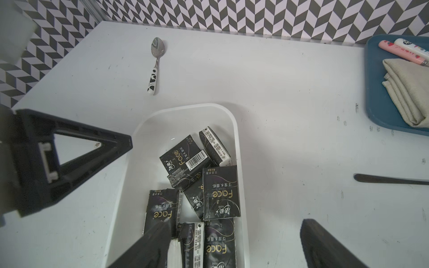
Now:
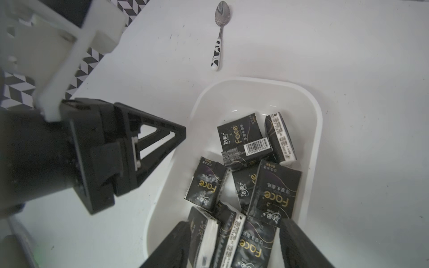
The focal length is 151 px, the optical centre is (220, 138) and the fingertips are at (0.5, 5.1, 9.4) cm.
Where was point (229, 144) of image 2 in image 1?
[174, 168]
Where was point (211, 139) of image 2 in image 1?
[157, 171]
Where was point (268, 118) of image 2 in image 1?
[201, 133]
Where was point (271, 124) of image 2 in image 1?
[204, 137]
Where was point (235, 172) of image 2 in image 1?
[186, 189]
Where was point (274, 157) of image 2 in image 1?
[214, 162]
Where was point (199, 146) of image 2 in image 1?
[146, 181]
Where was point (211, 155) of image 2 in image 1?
[160, 186]
